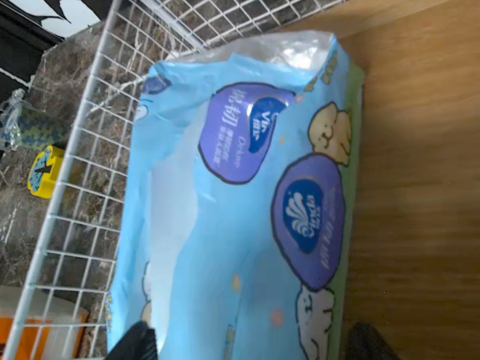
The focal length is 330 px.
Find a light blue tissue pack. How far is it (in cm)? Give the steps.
Location: (242, 186)
Edge pixels: (123, 220), (348, 243)
Size in pixels = sqrt((348 - 123)^2 + (243 - 220)^2) = 226 px
Actual size ≈ 8.8 cm
Distance from the camera = focal length * actual size / size in pixels = 330 * 8.8 / 226 = 12.8 cm
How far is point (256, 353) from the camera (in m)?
0.090
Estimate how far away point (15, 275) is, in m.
0.333
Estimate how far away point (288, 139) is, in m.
0.111
